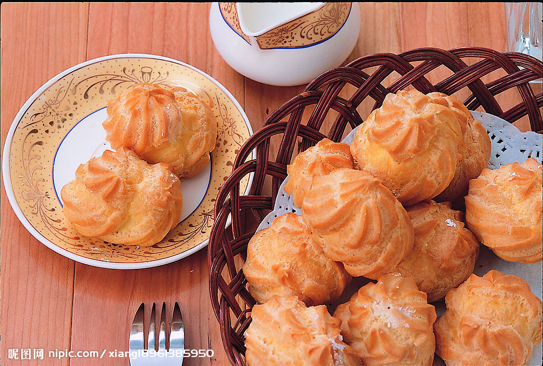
Question: Could you tell me the width of the golden brown pastry @ [123, 199]? In centimetres, please.
Answer: 6

Question: What's the spatial distance between the golden brown pastry @ [123, 199] and the silver fork @ [164, 342]? In centimetres, please.
Answer: 8

